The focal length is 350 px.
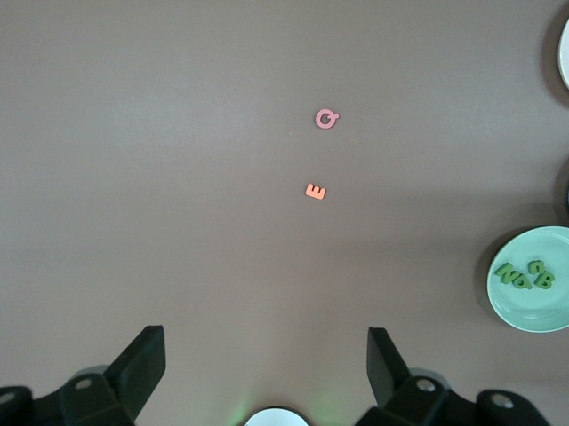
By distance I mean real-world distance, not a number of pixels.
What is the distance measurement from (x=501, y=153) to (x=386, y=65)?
0.252 meters

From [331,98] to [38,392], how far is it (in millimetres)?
854

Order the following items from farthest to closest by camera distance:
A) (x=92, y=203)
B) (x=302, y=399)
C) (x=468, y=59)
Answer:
1. (x=302, y=399)
2. (x=92, y=203)
3. (x=468, y=59)

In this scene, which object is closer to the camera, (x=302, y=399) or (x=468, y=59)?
(x=468, y=59)

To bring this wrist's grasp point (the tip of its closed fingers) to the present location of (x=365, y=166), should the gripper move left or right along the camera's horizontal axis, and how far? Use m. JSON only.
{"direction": "right", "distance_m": 0.149}

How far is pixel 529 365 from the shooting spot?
0.662 meters

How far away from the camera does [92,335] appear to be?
2.305 feet

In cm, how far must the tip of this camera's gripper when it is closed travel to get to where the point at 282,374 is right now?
59.0

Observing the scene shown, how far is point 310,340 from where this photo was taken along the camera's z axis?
677mm

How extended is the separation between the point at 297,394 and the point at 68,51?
0.776 m

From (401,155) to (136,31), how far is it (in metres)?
0.504

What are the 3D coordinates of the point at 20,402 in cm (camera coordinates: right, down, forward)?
(-7.5, 5.2, 9.6)

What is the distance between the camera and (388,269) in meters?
0.641

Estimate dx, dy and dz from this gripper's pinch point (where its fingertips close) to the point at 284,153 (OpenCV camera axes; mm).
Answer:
(5, -174, 447)

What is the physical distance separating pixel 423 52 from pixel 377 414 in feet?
2.012

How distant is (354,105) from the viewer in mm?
589

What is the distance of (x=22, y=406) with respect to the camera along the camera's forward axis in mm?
96

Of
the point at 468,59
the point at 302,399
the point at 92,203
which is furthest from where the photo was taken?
the point at 302,399

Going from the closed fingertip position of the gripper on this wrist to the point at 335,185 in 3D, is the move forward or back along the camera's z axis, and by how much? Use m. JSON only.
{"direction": "forward", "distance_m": 0.453}

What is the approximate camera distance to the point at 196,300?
0.675 m

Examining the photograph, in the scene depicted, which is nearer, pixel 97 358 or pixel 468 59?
pixel 468 59

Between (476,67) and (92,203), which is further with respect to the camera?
(92,203)

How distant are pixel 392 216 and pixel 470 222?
0.140 m

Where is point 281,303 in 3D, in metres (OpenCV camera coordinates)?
(-0.011, 0.169, 0.666)

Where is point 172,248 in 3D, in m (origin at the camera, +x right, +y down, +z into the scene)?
(-0.218, 0.060, 0.657)

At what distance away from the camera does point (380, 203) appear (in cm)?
61.9

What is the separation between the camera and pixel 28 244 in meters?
0.671
